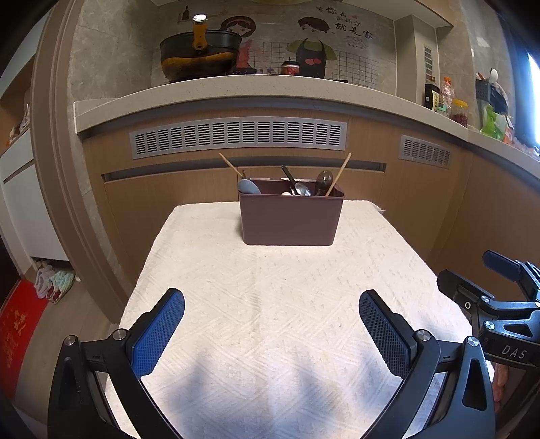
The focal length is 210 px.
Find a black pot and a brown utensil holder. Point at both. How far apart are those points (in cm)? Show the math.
Black pot: pixel (182, 63), depth ≈ 46.6 cm
Brown utensil holder: pixel (274, 218), depth ≈ 36.6 cm
Offset in the image plane ≈ 59.1 cm
Depth offset = 46.6 - 36.6 = 10.0 cm
Straight-line distance = sqrt(offset in the image plane^2 + depth offset^2) = sqrt(59.1^2 + 10.0^2) = 59.9 cm
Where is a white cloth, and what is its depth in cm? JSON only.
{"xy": [270, 351], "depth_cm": 21.7}
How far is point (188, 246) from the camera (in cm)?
38.2
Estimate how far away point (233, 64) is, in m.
0.58
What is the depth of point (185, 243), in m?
0.39
